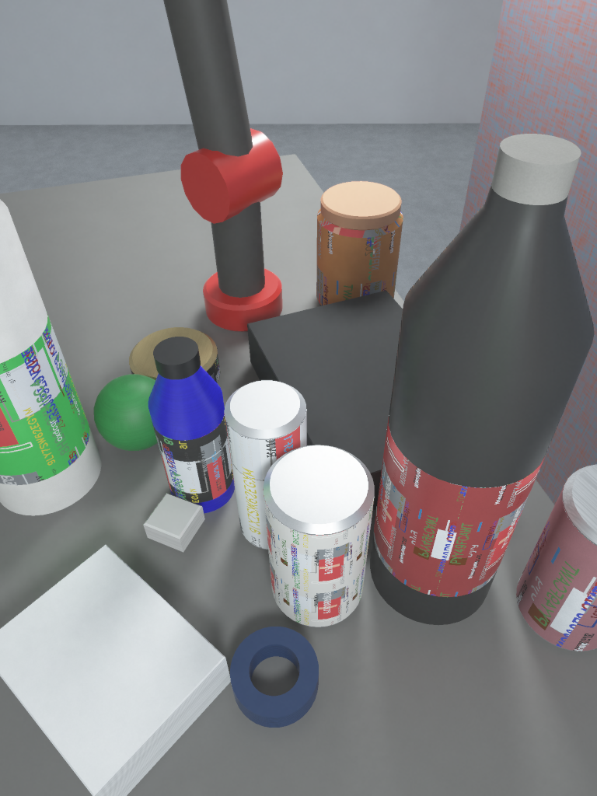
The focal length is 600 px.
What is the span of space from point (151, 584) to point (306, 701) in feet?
0.475

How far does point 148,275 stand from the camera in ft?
2.430

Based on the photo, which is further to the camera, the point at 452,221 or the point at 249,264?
the point at 452,221

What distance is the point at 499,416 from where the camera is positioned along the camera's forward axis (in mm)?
273

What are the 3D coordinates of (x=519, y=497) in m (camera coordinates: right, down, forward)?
(0.120, 0.054, 0.327)

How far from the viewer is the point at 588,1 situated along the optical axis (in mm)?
783

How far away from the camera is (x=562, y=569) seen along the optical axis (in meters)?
0.358

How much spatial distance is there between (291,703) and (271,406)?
0.592ft

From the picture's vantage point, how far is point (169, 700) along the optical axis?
347mm

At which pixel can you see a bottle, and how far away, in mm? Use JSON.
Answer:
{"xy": [480, 387], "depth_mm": 263}

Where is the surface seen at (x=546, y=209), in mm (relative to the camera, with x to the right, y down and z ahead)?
(97, -73, 234)

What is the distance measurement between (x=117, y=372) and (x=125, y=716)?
35.1 cm

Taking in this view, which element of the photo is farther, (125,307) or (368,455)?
(125,307)

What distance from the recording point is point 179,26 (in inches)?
19.05

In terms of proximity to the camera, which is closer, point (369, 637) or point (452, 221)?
point (369, 637)

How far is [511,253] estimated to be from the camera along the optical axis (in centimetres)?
24.2

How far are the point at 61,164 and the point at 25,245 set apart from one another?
8.735 feet

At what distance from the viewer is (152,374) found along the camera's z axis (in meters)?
0.556
